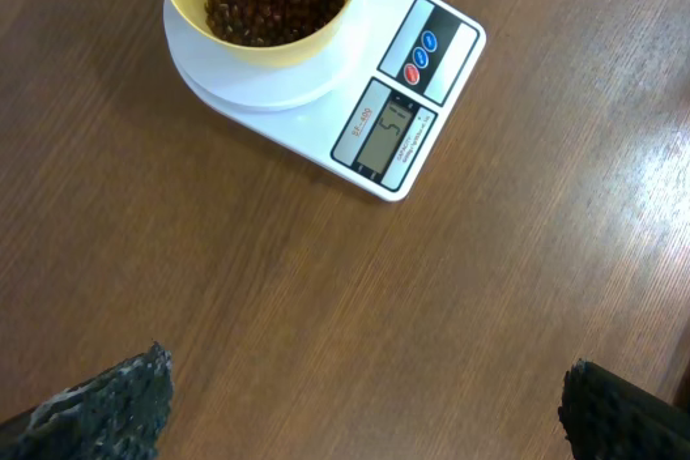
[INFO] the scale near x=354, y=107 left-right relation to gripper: Left.
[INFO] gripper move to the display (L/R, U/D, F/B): Right: 1.5 cm; up: 1.0 cm; forward: 24.2 cm.
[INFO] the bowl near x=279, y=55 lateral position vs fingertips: Left: 5.7 cm.
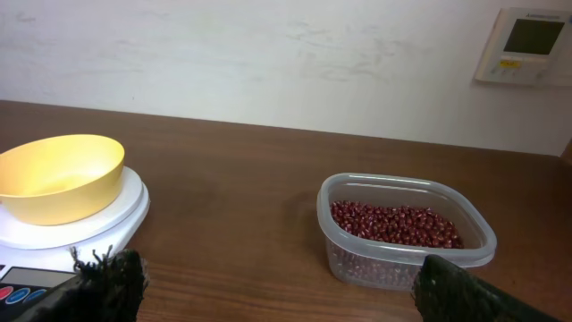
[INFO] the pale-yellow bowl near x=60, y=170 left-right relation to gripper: Left.
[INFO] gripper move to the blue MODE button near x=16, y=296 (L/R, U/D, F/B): Left: 21.7 cm; down: 12.6 cm; forward: 9.4 cm.
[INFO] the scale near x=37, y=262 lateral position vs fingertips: Left: 22.3 cm.
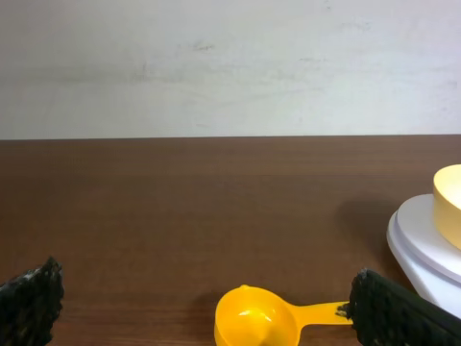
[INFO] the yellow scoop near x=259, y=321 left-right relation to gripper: Right.
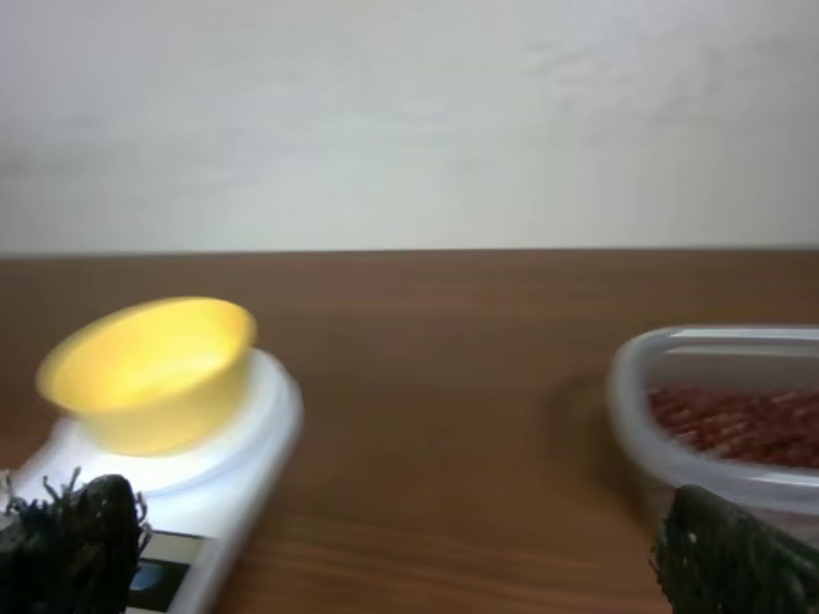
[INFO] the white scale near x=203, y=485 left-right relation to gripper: Left.
